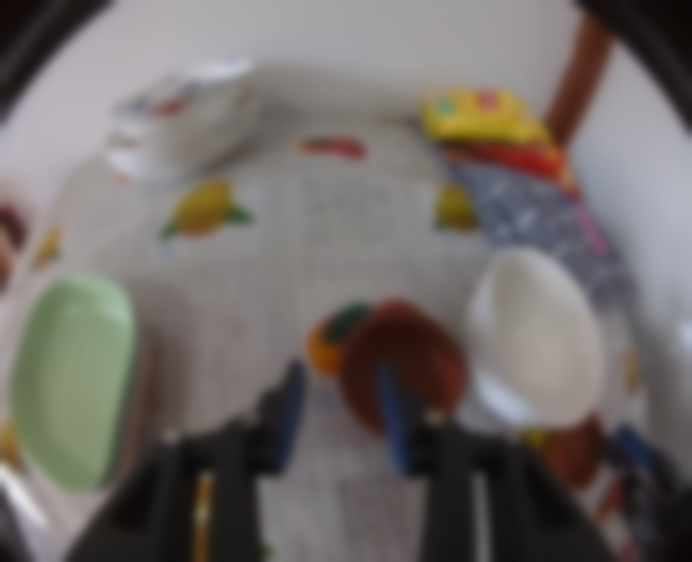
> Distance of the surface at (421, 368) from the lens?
14.0 cm from the camera.
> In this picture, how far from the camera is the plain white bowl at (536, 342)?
17.2 cm or so.
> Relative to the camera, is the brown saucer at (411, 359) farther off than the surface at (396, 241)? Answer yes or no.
no
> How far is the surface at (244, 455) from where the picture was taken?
The depth is 6.1 cm.
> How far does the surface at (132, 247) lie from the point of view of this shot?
The camera is 18.0 cm from the surface at (132, 247).
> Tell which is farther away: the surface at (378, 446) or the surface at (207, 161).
That would be the surface at (207, 161).
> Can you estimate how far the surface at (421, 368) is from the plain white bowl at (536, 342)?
It's about 11.8 cm.
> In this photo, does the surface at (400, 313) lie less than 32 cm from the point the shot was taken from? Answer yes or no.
yes
